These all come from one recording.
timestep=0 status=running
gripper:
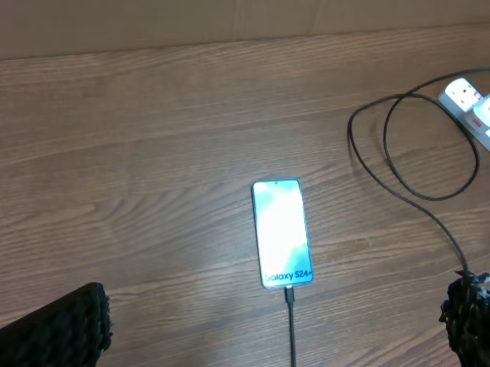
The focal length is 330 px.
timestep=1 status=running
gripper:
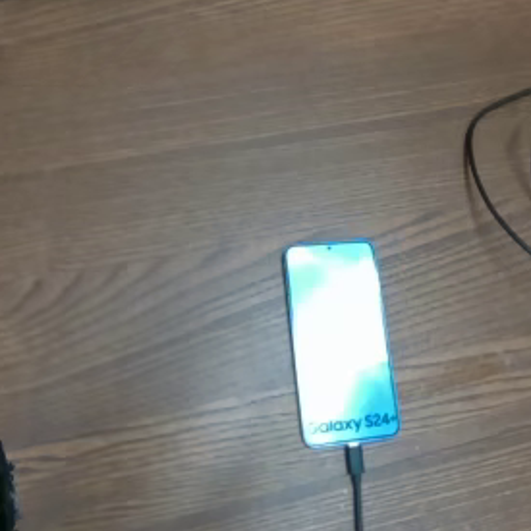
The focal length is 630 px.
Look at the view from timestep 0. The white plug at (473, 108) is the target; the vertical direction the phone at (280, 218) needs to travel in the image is up.
